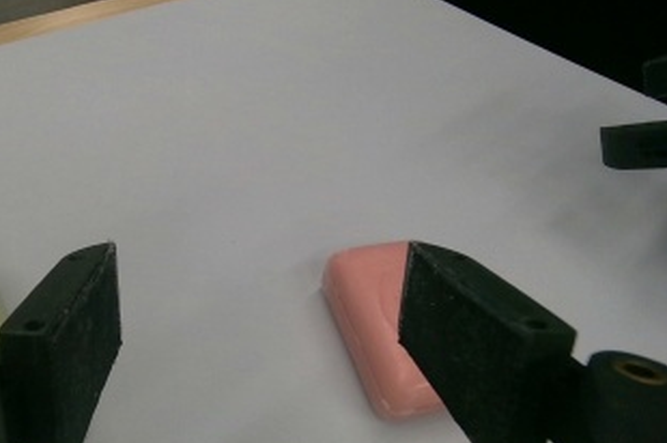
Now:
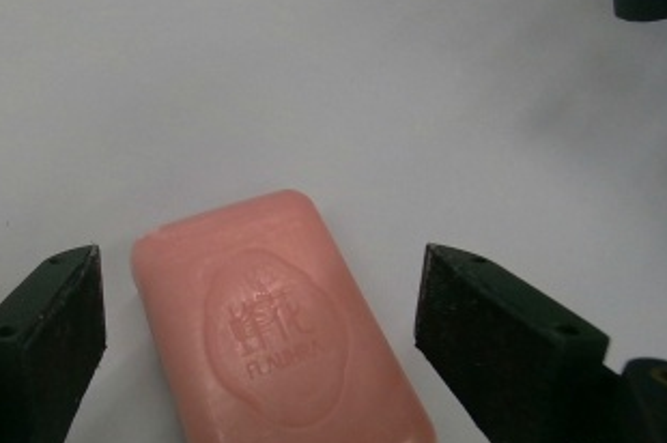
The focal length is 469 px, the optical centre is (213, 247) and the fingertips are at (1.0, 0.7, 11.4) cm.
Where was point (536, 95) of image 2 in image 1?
[554, 209]
